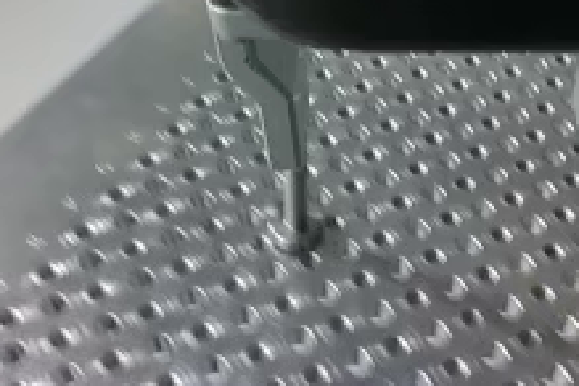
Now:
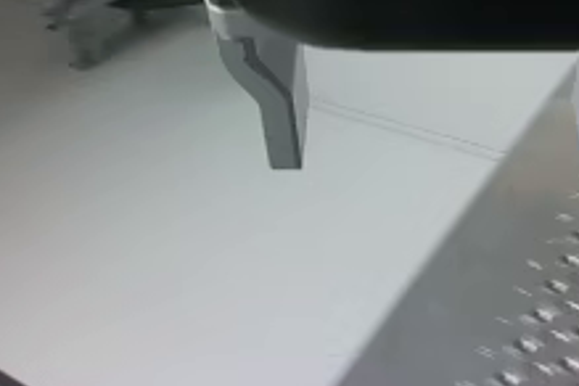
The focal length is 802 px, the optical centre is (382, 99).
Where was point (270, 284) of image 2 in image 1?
hidden
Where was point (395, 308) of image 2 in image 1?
[50, 100]
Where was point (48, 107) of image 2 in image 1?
out of view
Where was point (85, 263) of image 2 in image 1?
out of view
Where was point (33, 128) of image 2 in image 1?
out of view
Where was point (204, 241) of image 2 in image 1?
out of view
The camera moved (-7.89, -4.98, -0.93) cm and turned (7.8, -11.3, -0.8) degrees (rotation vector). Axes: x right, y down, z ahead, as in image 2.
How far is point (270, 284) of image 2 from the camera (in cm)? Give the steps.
Same point in image 1: hidden, so can't triangulate
Depth ≈ 138.9 cm
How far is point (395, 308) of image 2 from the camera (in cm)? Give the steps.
Same point in image 1: (50, 100)
Lens distortion: small
Corrected for the turn = (50, 100) rotated by (-7.8, 11.3, 0.8) degrees = (221, 204)
Parallax in x = 221 - 395 = -174 px
Pixels from centre = 221 - 382 = -161 px
Depth = (focal length · move right - pixels from centre · move ahead) / parallax = (802 · (-7.89) - (-161) · (-0.93)) / (-174) = (-6327.78 - 149.73) / (-174) = -6477.51 / (-174) = 37.2 cm
